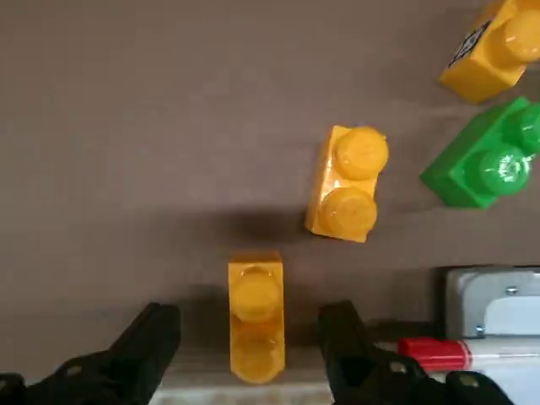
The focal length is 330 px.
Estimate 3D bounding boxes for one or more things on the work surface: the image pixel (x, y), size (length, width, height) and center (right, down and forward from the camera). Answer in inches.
- yellow toy brick: [342, 206], [2.4, 1.2, 2.2], [1.7, -0.4, 7.6] in
- yellow toy brick: [256, 283], [2.4, 1.2, 2.1], [-0.3, 2.4, 7.5] in

